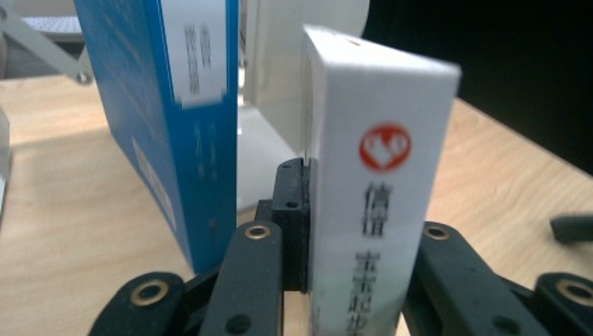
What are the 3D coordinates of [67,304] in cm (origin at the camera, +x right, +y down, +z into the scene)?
(-12.4, 7.4, 16.3)

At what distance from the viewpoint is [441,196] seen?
0.274m

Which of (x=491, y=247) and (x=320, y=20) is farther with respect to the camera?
(x=491, y=247)

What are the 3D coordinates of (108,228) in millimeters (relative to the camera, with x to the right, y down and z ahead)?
(-124, 41, 199)

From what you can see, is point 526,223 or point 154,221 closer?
point 154,221

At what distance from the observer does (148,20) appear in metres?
0.087

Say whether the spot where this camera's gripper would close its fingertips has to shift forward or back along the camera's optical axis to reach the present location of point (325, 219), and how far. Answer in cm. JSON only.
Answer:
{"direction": "back", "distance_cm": 5.4}

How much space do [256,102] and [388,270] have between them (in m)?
0.283

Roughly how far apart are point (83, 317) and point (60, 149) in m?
0.150

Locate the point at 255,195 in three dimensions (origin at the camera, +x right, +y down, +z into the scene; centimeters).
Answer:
(-3.2, 2.2, 23.7)

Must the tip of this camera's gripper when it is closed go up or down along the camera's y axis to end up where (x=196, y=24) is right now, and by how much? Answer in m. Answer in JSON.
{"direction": "up", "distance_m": 0.051}

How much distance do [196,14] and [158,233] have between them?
0.514 feet

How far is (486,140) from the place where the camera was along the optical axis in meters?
0.361

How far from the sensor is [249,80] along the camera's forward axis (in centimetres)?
31.9

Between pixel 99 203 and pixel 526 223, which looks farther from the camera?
pixel 526 223

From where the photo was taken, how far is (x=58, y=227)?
0.639 ft

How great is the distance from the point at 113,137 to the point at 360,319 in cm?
26.7

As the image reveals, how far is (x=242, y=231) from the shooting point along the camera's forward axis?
73 millimetres

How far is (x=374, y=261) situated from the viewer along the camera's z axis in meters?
0.063

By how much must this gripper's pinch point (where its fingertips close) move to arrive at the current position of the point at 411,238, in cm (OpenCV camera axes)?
(1.2, 0.8, -5.2)

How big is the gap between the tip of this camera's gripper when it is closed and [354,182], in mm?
58

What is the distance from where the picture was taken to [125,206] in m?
0.214

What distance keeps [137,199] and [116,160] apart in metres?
0.049

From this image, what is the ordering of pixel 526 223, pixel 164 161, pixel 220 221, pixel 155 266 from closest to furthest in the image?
pixel 164 161, pixel 220 221, pixel 155 266, pixel 526 223

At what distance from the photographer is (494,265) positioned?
226mm

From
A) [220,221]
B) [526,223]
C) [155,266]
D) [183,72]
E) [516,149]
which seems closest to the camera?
[183,72]

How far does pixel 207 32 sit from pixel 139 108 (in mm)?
69
